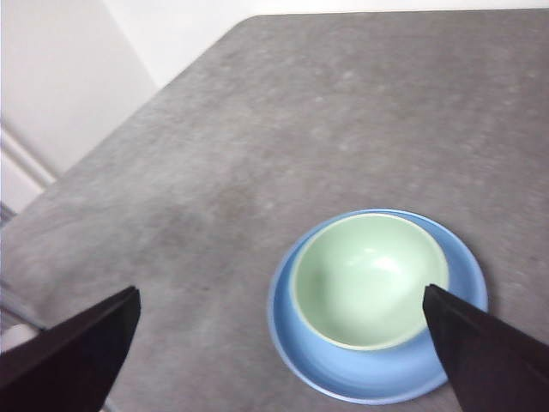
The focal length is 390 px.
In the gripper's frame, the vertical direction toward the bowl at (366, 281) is down.
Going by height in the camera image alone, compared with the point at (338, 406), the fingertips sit higher.
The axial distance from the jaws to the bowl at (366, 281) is 23.9 centimeters.
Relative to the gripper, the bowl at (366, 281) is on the right.
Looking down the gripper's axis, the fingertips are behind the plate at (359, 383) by 15.5 centimeters.
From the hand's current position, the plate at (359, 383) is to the right.
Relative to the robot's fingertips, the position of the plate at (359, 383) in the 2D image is lower.
